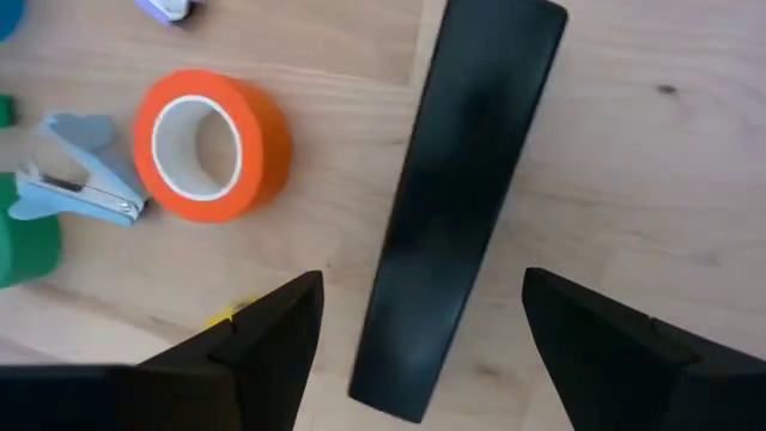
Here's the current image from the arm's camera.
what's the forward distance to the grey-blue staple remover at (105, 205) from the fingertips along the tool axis Projected onto the approach axis, the distance from the fingertips to the grey-blue staple remover at (105, 205) comes to 7.9 centimeters.
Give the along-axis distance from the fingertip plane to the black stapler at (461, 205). In the gripper's forward direction, the gap from the tips to the black stapler at (461, 205) measures 0.9 centimeters.
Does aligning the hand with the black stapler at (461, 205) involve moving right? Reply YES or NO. YES.
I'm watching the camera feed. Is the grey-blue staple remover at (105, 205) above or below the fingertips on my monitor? The grey-blue staple remover at (105, 205) appears above the fingertips in the frame.
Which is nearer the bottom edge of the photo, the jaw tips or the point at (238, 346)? The point at (238, 346) is nearer the bottom of the photo than the jaw tips.
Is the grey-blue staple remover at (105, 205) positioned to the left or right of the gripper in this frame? The grey-blue staple remover at (105, 205) lies to the gripper's left.
